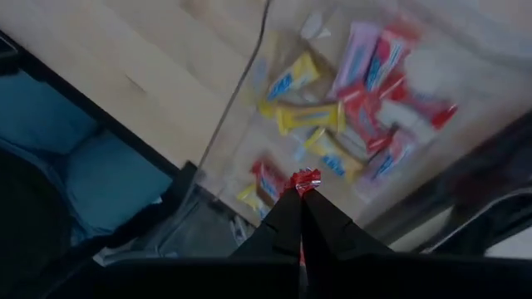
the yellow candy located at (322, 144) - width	0.9in
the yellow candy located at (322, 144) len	2.4in
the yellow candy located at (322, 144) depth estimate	10.1in
